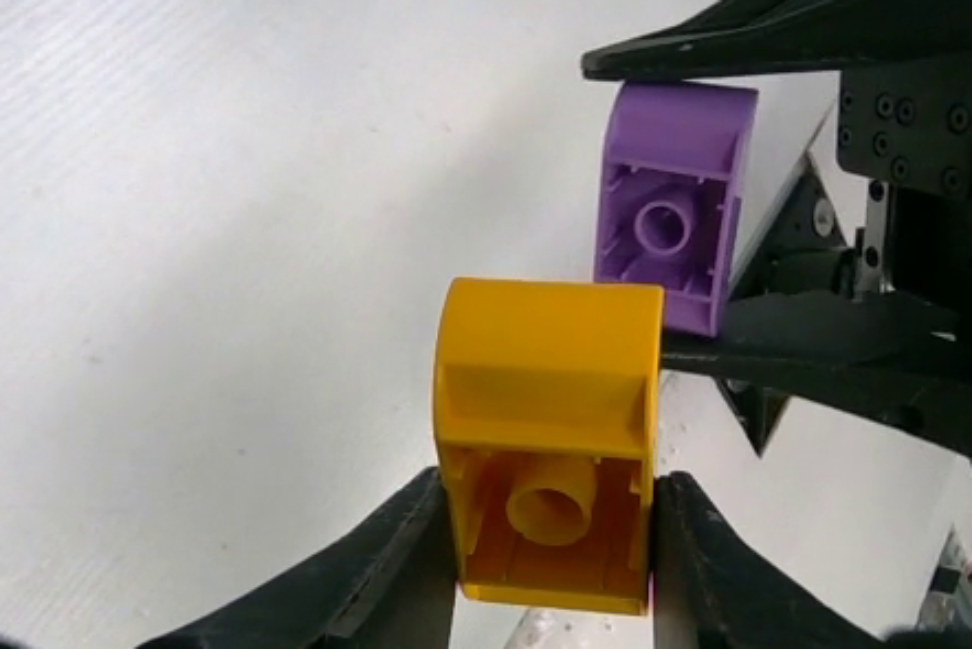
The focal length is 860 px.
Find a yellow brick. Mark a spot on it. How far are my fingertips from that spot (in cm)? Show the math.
Where the fingertips would meet: at (547, 490), depth: about 14.9 cm
Yellow brick: at (548, 441), depth: about 12.1 cm
Ahead = object depth - fingertip depth = 12.1 - 14.9 = -2.8 cm
Right of the fingertips: about 0.1 cm
Down from the fingertips: about -1.0 cm
Total distance = sqrt(ahead^2 + right^2 + down^2) = sqrt((-2.8)^2 + 0.1^2 + (-1.0)^2) = 3.0 cm
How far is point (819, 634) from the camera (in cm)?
7.9
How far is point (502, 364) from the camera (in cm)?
12.0
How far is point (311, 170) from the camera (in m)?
0.370
